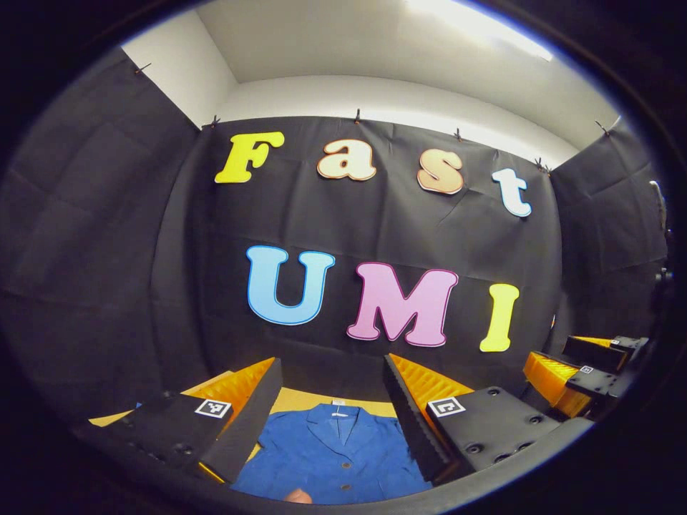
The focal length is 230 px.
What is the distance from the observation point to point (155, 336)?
2.431 ft

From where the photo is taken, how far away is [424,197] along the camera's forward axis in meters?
0.820

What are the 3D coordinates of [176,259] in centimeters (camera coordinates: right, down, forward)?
(-77.4, 0.6, 85.8)

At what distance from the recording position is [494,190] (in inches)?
31.07

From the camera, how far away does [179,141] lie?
2.700 ft

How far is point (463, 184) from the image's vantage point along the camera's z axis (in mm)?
815

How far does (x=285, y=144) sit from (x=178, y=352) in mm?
1268

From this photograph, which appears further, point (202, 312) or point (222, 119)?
point (222, 119)

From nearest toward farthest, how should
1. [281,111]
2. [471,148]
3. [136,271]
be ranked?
[136,271]
[471,148]
[281,111]

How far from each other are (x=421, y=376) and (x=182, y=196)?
1203 mm

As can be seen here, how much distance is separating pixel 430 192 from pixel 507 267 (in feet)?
1.479

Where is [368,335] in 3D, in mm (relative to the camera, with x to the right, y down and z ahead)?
(90, 311, 765)

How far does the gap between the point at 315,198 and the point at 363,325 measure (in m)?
0.577

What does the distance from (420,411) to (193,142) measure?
1.455 metres

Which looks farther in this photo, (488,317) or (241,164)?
(241,164)

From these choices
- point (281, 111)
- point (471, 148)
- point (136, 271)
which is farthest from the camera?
point (281, 111)

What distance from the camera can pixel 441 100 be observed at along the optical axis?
102.8 centimetres

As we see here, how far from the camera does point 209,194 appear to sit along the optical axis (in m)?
0.906

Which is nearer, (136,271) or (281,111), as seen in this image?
(136,271)

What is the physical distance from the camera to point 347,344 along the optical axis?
2.560 ft

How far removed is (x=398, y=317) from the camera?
2.485 ft

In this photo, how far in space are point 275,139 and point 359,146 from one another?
416mm

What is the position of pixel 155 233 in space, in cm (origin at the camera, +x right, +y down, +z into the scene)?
(-86.6, -13.2, 79.2)
